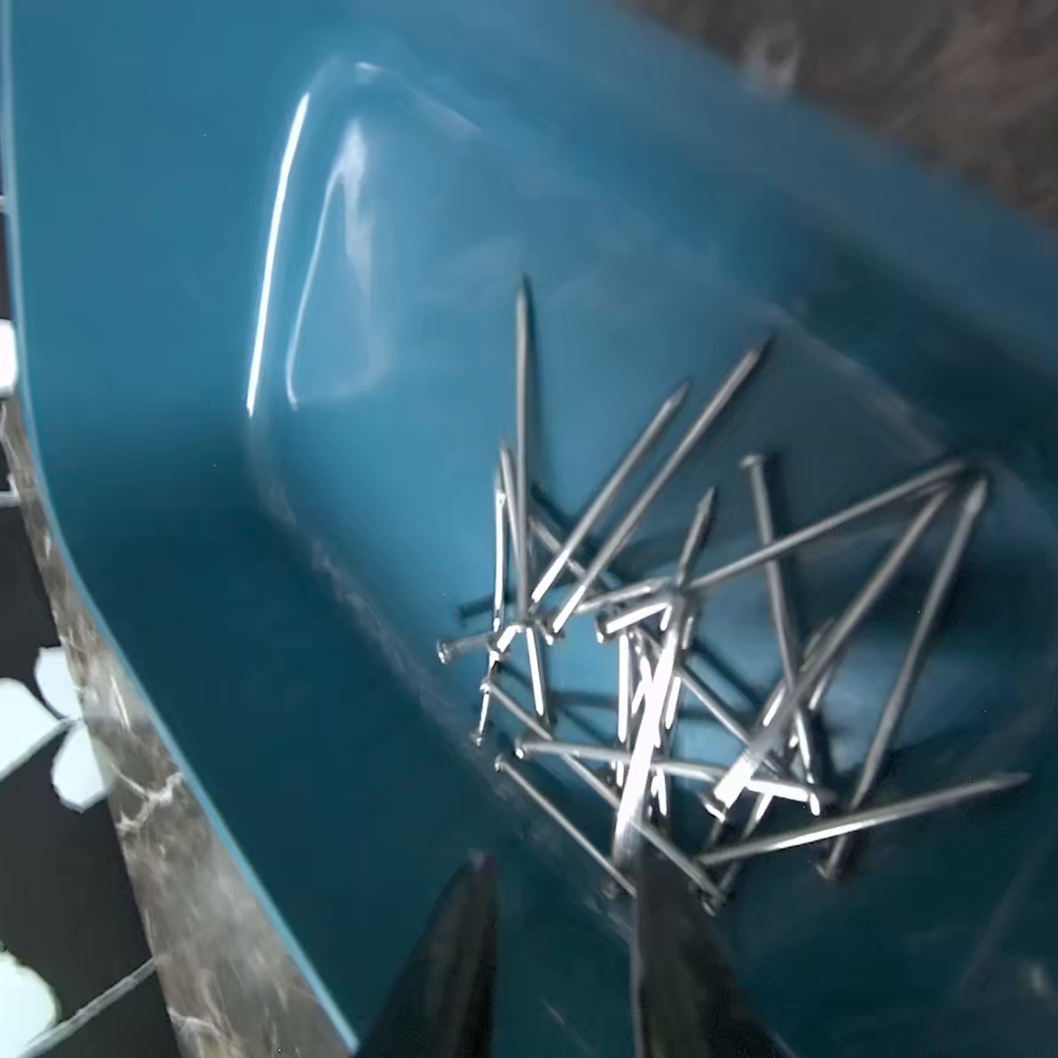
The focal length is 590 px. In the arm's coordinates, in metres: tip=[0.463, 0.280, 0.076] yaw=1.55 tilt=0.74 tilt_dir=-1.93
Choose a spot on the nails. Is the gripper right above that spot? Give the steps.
Nails: pixel (680, 641)
Going straight down, the gripper lands at: (707, 746)
Offset right in the image ≈ -0.007 m
Offset up in the image ≈ 0.022 m
Image right, in the arm's axes = (cos(yaw), sin(yaw)) = (cos(1.55), sin(1.55)) = (0.021, 1.000)
Image up, in the arm's axes = (-sin(yaw), cos(yaw)) = (-1.000, 0.021)
Move = offset right × image right + offset up × image up = -0.007 × (0.021, 1.000) + 0.022 × (-1.000, 0.021) = (-0.022, -0.007) m
Target = tip + move = (0.463, 0.280) + (-0.022, -0.007) = (0.441, 0.273) m
Distance to move = √((-0.022)² + (-0.007)²) = 0.023 m
Lined up (within 0.02 m)? 0.023 ≥ 0.02, so no
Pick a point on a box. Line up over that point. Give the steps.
Box: pixel (158, 386)
Going straight down, the gripper lands at: (707, 746)
Offset right in the image ≈ -0.168 m
Offset up in the image ≈ 0.073 m
Image right, in the arm's axes = (cos(yaw), sin(yaw)) = (cos(1.55), sin(1.55)) = (0.021, 1.000)
Image up, in the arm's axes = (-sin(yaw), cos(yaw)) = (-1.000, 0.021)
Move = offset right × image right + offset up × image up = -0.168 × (0.021, 1.000) + 0.073 × (-1.000, 0.021) = (-0.077, -0.166) m
Target = tip + move = (0.463, 0.280) + (-0.077, -0.166) = (0.386, 0.114) m
Distance to move = √((-0.077)² + (-0.166)²) = 0.183 m
Lined up before the move (within 0.02 m)? 0.183 ≥ 0.02, so no
